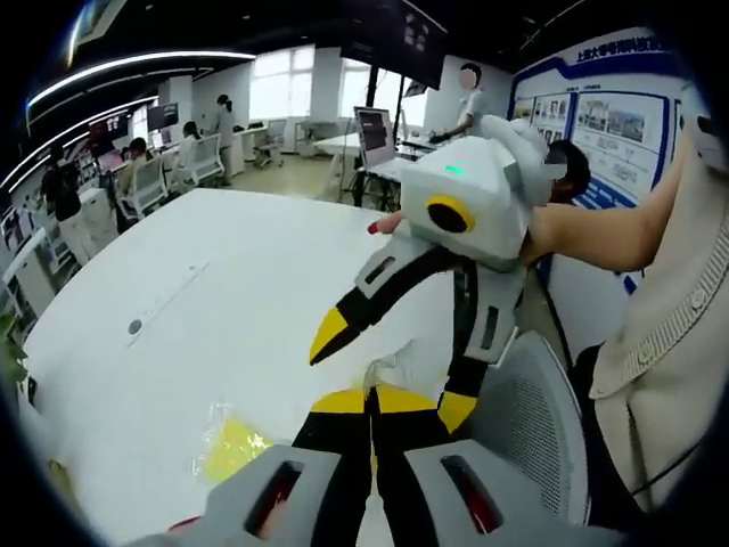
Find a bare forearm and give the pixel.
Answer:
(609, 221)

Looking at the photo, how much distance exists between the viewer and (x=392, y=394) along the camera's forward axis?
9.4cm

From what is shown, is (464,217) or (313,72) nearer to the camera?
(464,217)

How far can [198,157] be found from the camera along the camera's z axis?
2.10 m

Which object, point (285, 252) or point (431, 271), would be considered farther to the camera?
point (285, 252)

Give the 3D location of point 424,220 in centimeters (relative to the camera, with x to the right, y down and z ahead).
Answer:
(3.3, -3.1, 13.7)

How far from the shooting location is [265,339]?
365 millimetres

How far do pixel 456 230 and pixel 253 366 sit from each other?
0.34 m

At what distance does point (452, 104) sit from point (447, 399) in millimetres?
4830

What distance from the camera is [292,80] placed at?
3654 millimetres

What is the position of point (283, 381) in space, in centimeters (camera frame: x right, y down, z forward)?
(-12.5, 15.6, 31.2)

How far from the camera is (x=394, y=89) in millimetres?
3558

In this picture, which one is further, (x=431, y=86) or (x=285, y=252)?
(x=431, y=86)

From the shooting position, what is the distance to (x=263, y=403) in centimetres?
27.8

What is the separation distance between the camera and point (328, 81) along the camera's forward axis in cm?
363.6

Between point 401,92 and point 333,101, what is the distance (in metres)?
3.41

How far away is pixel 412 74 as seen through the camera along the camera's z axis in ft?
2.27

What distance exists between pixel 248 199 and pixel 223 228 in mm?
228
